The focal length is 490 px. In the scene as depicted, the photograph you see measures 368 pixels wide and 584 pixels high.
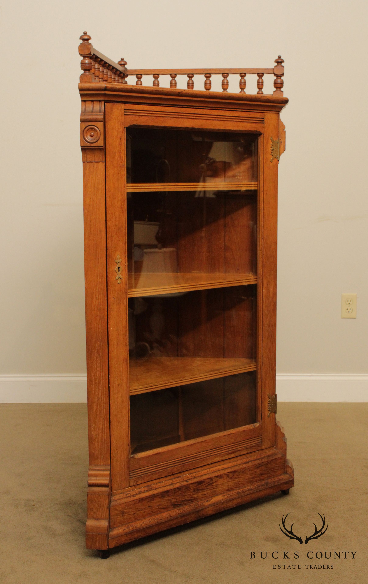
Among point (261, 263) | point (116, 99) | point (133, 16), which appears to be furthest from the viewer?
point (133, 16)

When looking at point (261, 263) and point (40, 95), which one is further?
point (40, 95)

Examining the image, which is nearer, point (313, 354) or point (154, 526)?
point (154, 526)

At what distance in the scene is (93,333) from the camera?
1.29m

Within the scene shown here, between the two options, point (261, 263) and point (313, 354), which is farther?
point (313, 354)

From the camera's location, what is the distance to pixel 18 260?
230cm

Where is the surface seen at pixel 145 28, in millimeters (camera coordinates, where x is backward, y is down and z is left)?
(-2168, -1172, 173)

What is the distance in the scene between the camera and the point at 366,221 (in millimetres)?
2314

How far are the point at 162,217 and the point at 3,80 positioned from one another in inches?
51.9

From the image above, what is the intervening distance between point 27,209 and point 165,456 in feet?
4.60

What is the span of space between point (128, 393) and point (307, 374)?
131 cm

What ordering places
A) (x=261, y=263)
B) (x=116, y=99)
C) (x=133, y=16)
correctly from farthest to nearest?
1. (x=133, y=16)
2. (x=261, y=263)
3. (x=116, y=99)

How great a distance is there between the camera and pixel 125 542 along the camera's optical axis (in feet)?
4.25

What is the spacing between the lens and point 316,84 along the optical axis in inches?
87.4

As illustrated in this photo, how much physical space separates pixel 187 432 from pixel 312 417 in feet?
3.11

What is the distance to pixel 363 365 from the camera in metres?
2.39

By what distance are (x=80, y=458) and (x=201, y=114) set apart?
1279 mm

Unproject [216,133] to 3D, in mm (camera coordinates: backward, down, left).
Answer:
(-1388, -450, -94)

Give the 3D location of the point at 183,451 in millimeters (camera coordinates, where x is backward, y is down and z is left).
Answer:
(-1415, 463, 2)

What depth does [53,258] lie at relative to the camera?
2307mm

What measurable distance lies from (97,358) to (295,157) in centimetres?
146

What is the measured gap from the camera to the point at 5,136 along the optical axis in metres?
2.22

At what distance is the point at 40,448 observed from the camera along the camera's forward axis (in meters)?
1.89
